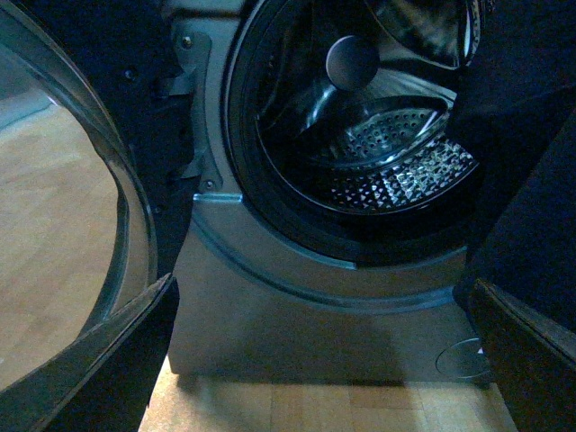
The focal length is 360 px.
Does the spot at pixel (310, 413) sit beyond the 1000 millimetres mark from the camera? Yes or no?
No

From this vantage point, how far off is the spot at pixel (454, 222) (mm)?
473 millimetres

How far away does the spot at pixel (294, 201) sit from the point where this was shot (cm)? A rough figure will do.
47 centimetres

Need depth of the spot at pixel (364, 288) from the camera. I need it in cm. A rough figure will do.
50 centimetres

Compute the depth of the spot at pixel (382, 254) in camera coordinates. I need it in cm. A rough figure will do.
48 centimetres

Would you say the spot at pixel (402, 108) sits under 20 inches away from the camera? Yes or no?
No

